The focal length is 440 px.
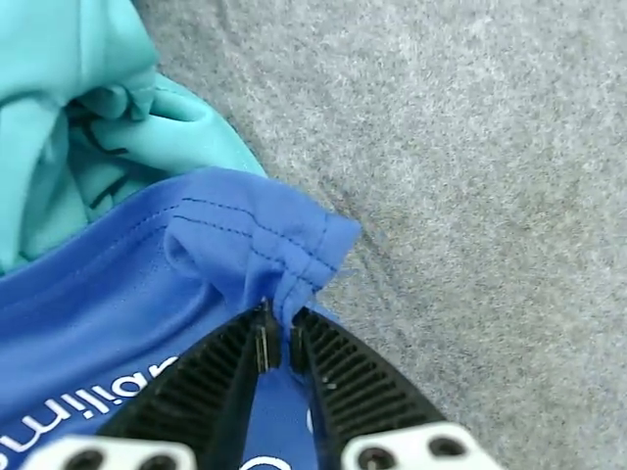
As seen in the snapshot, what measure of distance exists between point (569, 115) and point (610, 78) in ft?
0.07

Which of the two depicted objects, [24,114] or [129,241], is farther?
[129,241]

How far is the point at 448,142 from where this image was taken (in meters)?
0.17

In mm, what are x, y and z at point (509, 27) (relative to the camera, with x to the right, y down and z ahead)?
(78, -76, 168)

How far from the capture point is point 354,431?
8.1 centimetres

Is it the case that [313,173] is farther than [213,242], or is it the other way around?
[313,173]

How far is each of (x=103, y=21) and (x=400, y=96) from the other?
0.344 feet

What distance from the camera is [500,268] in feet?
0.61

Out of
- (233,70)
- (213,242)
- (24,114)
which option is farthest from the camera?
(233,70)

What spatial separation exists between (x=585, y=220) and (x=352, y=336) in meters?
0.13

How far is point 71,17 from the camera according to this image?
0.10 m

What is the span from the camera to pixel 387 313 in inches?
7.26

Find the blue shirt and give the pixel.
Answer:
[256,246]

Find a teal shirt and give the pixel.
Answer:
(69,109)

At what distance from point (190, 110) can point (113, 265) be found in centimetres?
5.7

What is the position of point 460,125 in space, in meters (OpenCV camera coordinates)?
(0.061, -0.041, 0.173)

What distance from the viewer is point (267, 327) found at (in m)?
0.12

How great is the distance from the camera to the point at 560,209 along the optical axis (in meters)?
0.18

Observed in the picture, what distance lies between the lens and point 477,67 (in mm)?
170
